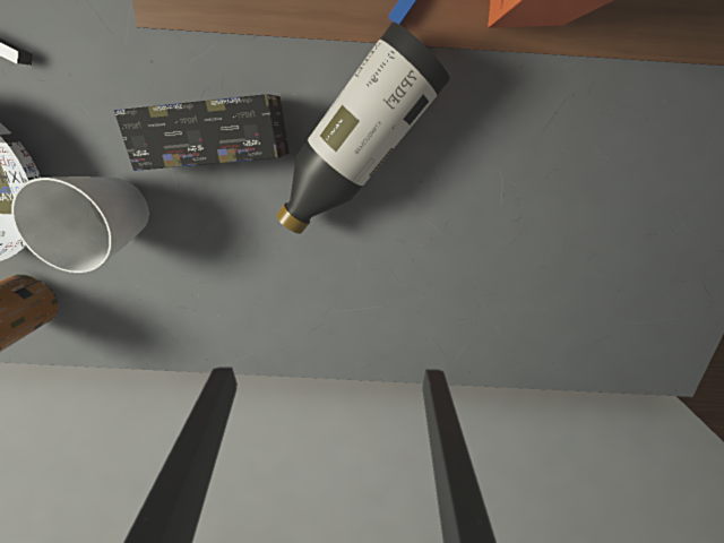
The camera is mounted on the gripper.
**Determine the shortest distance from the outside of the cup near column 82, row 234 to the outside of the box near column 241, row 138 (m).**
0.030

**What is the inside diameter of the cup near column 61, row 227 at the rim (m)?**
0.083

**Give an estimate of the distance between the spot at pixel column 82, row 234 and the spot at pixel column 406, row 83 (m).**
0.354

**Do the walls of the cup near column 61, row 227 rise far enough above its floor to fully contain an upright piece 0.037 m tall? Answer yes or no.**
Yes.

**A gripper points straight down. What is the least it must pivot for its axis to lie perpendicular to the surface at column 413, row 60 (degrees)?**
1

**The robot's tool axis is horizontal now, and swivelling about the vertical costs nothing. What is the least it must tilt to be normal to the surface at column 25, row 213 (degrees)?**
6

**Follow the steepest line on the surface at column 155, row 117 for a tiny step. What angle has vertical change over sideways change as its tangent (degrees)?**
0

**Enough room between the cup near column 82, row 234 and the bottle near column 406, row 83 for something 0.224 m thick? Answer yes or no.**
No.

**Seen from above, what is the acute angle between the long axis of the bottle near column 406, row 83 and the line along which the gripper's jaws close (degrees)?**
51

